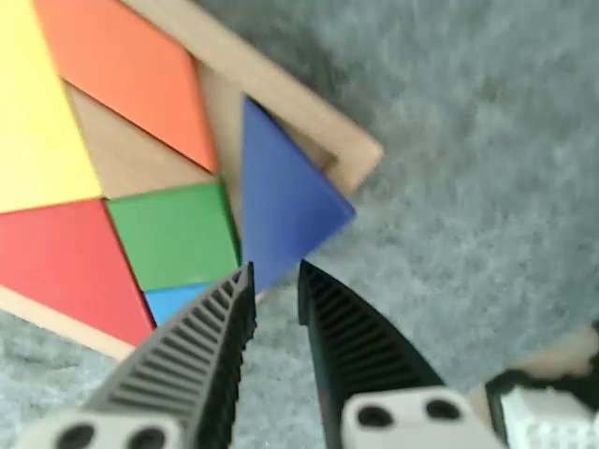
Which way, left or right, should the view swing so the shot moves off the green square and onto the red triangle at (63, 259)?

Left

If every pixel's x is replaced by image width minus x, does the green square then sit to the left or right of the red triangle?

Left

